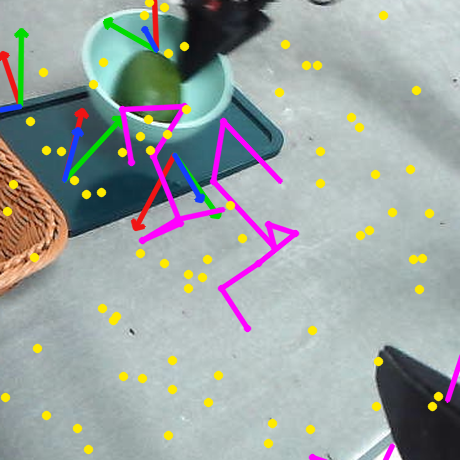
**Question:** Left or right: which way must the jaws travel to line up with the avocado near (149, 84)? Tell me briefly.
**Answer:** Left.

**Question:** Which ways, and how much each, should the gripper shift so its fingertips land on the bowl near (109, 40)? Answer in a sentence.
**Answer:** I'd say 54 mm to the left, 54 mm up and 406 mm forward.

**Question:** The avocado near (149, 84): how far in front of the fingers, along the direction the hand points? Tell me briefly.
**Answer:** About 384 mm.

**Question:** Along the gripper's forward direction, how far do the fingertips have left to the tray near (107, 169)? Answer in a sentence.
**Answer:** It's 387 mm.

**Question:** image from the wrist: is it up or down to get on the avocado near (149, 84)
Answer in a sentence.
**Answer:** Shift up, then it points at the avocado near (149, 84).

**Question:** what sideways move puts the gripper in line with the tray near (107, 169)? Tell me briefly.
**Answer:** Close to 59 mm to the left.

